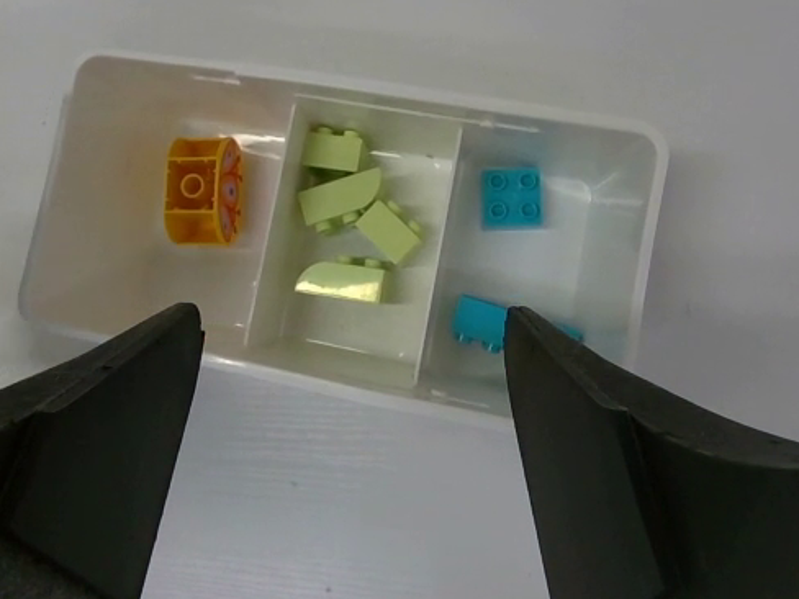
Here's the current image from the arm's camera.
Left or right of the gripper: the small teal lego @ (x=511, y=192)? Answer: right
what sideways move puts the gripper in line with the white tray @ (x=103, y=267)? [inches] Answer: 5.8 inches left
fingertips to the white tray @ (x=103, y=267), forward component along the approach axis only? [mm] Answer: 135 millimeters
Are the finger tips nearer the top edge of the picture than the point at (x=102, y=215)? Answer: no
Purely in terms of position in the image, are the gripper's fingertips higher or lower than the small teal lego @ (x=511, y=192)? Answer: lower
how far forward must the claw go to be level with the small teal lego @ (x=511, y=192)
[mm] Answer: 162 millimeters
